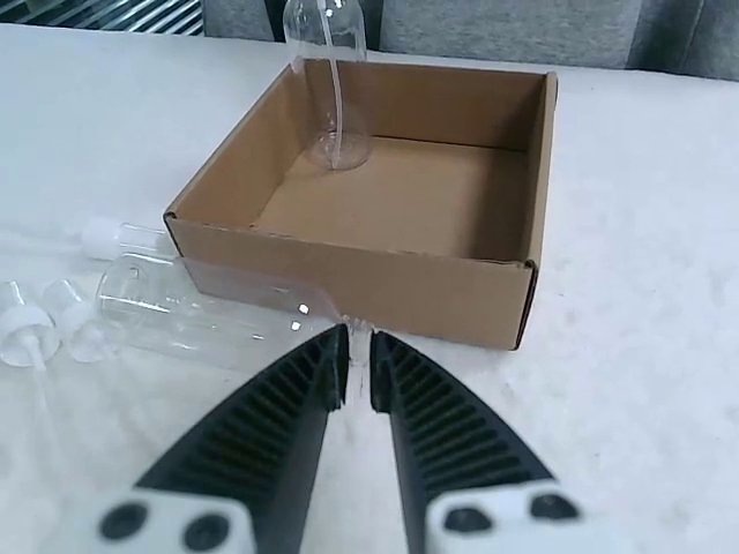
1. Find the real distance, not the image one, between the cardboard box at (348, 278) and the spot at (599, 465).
They're about 5.2 inches apart.
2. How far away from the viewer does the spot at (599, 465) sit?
Its depth is about 8.4 inches.
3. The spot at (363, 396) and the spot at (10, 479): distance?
Looks like 5.6 inches.
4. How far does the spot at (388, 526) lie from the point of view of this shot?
About 7.8 inches from the camera.
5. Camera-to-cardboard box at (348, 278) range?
9.2 inches.
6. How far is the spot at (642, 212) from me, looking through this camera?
Looks like 12.7 inches.
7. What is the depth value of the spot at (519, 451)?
Approximately 3.6 inches.
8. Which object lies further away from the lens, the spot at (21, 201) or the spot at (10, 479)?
The spot at (21, 201), I'd say.
